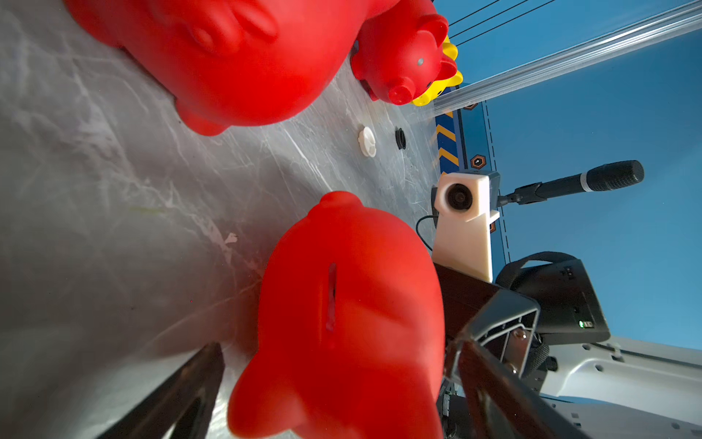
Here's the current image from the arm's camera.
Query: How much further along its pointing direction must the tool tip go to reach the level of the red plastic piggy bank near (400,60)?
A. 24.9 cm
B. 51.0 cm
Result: A
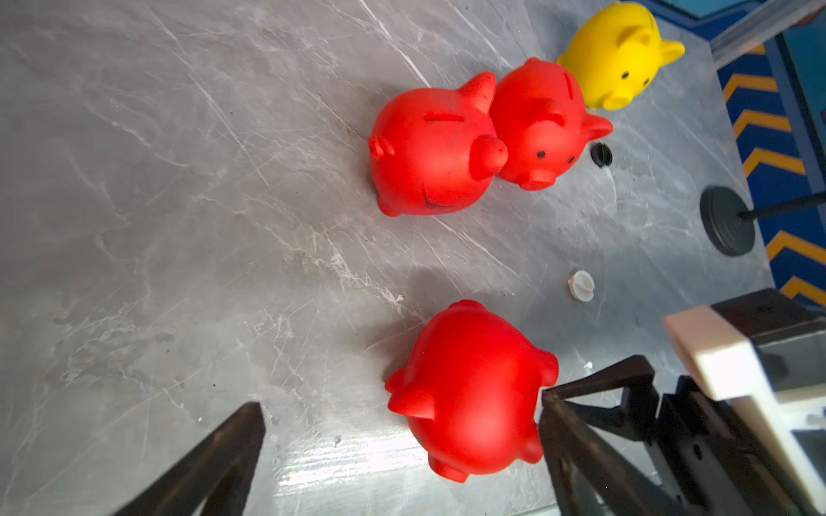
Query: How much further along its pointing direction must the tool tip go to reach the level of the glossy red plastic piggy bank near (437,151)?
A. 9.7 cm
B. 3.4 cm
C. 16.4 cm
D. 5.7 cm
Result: C
